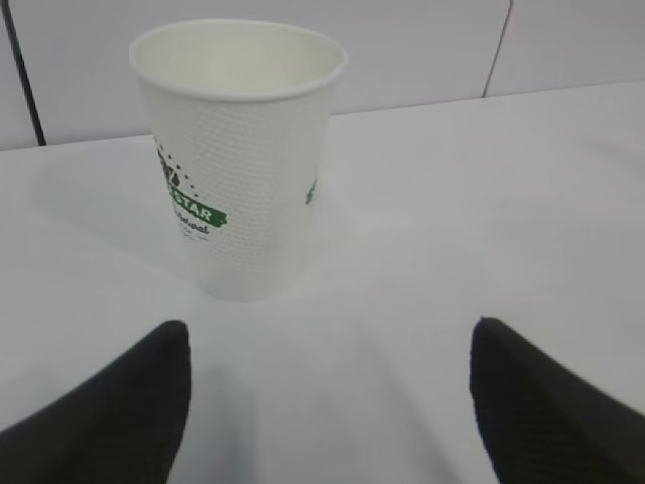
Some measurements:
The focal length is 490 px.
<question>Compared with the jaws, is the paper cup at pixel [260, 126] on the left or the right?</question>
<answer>For the paper cup at pixel [260, 126], it's left.</answer>
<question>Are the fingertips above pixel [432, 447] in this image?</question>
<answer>Yes.</answer>
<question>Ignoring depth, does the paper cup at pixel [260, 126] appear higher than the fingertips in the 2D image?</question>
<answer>Yes.</answer>
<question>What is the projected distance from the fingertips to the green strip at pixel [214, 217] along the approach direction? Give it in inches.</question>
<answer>Around 3.8 inches to go.</answer>
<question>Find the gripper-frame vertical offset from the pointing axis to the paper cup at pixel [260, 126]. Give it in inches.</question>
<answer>It's 1.6 inches up.</answer>
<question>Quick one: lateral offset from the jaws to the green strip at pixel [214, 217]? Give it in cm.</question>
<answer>Just about 4.9 centimetres to the left.</answer>
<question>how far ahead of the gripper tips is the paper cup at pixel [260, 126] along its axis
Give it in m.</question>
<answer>0.080 metres more.</answer>
